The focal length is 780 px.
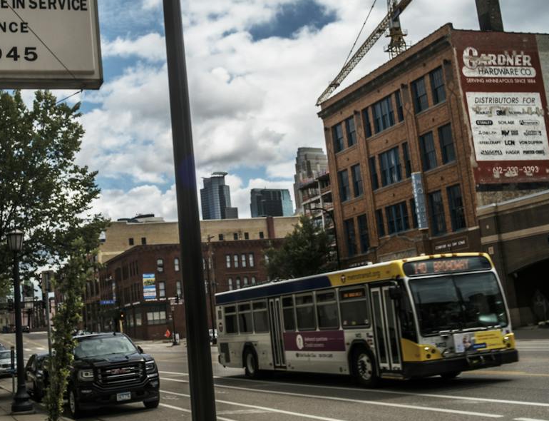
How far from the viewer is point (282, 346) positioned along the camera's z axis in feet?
75.6

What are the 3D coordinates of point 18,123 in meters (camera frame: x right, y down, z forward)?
(-8.15, -2.76, 24.20)

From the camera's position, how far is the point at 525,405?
44.8 ft

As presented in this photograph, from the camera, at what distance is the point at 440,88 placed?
4506cm

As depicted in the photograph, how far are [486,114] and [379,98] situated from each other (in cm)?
864

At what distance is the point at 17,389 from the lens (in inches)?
825

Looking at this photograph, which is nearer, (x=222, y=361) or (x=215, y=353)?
(x=222, y=361)

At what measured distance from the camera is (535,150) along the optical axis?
147ft

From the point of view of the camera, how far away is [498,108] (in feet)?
146

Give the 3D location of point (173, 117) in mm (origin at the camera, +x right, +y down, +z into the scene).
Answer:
(-926, -854, 7093)

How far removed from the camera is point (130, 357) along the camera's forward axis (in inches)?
765

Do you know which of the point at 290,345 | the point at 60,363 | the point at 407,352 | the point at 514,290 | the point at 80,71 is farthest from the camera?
the point at 514,290

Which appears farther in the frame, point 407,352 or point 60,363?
point 407,352

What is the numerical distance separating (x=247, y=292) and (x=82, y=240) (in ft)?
18.7

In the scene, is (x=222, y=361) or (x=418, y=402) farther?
(x=222, y=361)

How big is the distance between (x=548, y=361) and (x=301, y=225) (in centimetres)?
3748

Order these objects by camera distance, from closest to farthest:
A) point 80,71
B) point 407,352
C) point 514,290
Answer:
point 80,71
point 407,352
point 514,290

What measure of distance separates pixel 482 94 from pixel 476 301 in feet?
92.0

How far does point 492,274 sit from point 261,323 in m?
8.00

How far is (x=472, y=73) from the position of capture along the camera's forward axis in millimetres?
44152

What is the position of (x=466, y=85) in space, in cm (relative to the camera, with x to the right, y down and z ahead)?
(1046, -689, 4386)

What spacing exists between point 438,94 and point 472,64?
242cm

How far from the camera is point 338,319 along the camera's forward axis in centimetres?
2014
